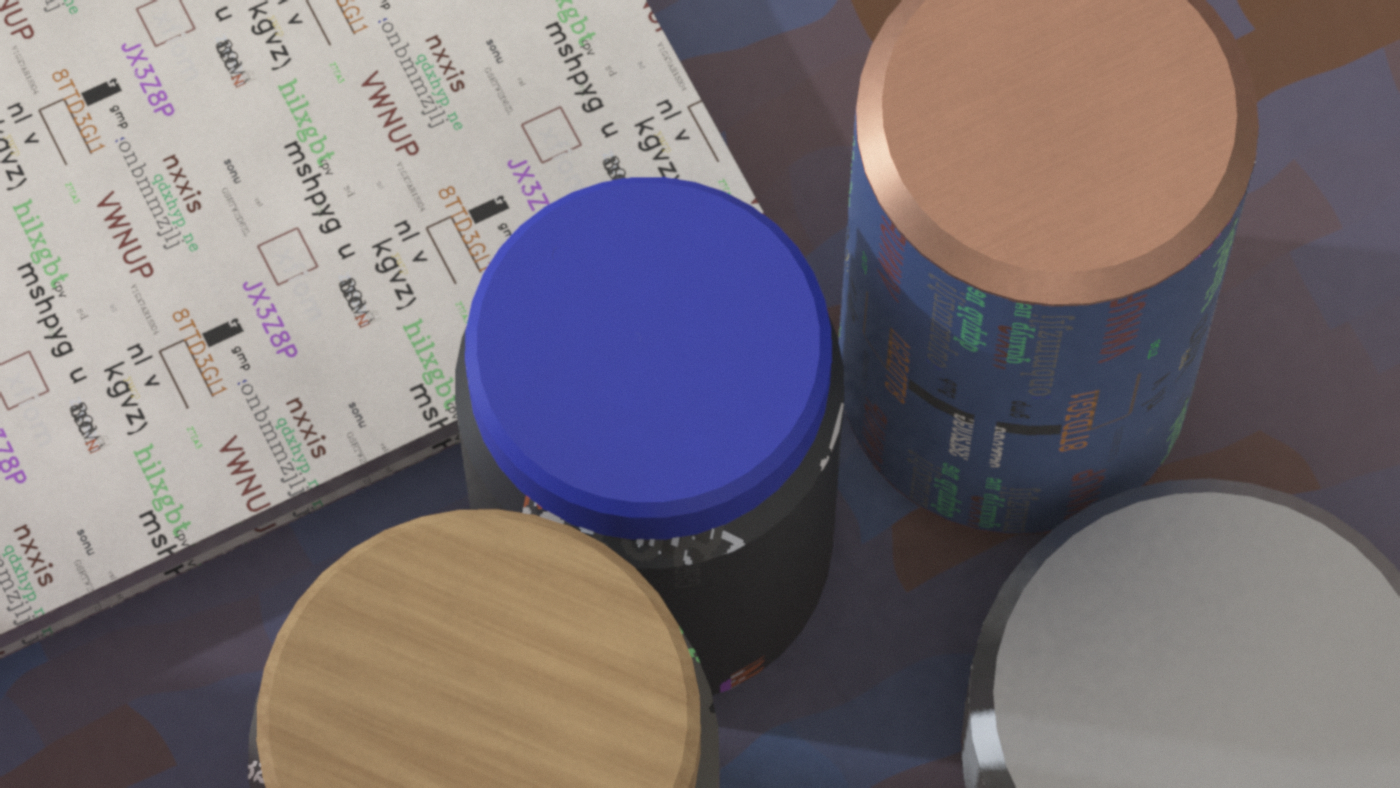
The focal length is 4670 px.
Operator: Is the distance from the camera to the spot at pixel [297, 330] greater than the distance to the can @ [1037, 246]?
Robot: yes
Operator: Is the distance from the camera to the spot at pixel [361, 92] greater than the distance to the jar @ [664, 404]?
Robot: yes
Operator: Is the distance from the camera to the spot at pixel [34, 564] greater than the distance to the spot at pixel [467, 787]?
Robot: yes
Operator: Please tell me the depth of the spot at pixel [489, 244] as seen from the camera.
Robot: Around 872 mm.
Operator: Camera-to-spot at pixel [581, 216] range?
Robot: Roughly 775 mm from the viewpoint.
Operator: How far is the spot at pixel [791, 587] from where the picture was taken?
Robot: Maybe 818 mm.
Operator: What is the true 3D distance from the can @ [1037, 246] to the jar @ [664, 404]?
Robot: Around 66 mm, point to point.
